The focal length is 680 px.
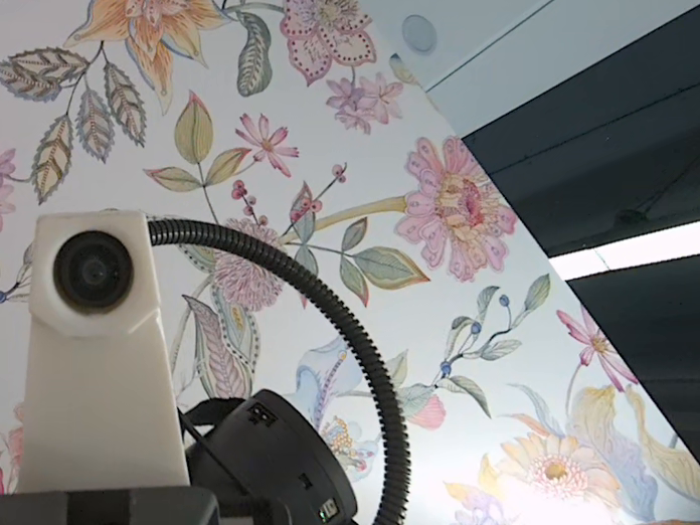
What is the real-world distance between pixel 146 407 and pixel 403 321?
0.721 m

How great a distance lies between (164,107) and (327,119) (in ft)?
0.677

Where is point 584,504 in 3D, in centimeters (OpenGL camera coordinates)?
(24.0, -25.5, -93.5)

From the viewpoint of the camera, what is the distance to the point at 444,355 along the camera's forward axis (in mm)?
893

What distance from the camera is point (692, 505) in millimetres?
992

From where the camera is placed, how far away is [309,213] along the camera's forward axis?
0.851m

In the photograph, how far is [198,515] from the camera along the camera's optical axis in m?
0.151

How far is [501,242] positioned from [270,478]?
73.9 centimetres

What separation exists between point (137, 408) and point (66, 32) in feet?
2.354

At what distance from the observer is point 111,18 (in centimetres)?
78.3

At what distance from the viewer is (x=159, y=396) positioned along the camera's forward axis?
0.167 meters

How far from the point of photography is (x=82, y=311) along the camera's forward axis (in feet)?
0.534

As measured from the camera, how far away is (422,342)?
34.84 inches

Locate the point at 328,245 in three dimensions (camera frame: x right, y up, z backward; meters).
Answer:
(-0.032, 0.019, -0.854)

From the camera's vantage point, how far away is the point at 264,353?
31.36 inches

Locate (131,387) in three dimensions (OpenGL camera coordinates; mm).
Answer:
(-54, -30, -165)
